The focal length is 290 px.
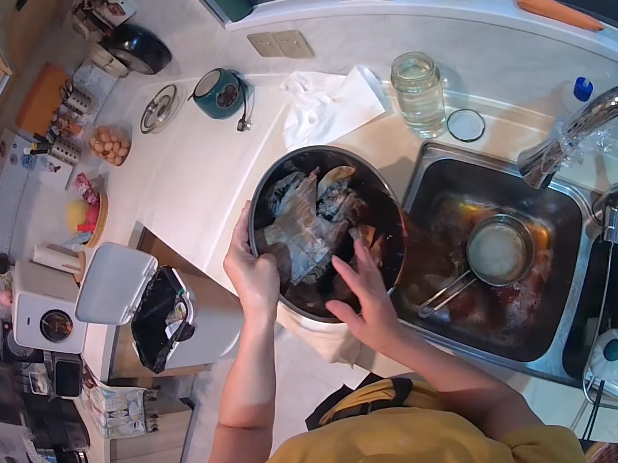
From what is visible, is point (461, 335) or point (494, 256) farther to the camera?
point (494, 256)

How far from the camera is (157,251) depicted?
110.4 centimetres

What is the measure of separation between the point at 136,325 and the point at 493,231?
4.397 feet

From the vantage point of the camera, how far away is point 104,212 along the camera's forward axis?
118.2cm

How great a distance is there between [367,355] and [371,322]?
201 millimetres

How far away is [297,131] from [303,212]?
38.1cm

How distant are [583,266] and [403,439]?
0.486 meters

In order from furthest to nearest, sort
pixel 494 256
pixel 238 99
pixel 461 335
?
pixel 238 99
pixel 494 256
pixel 461 335

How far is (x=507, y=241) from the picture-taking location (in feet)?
2.193

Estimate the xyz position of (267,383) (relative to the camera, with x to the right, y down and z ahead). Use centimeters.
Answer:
(-5.9, 20.4, 35.2)

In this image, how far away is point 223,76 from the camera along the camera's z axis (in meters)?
0.790

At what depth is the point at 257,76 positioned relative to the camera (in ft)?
2.734

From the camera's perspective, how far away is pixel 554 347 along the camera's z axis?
38.3 centimetres

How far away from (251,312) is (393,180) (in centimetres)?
39.6

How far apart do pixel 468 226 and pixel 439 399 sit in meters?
0.493

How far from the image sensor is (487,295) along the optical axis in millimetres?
618

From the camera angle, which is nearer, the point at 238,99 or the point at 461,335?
the point at 461,335

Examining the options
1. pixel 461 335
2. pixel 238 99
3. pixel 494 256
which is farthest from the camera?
pixel 238 99

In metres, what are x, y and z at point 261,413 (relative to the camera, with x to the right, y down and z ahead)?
(-0.071, 0.248, 0.341)

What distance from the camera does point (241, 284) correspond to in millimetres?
324

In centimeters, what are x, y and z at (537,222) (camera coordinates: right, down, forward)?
(59.2, -1.5, 59.4)

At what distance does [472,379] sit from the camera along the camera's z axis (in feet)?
1.119
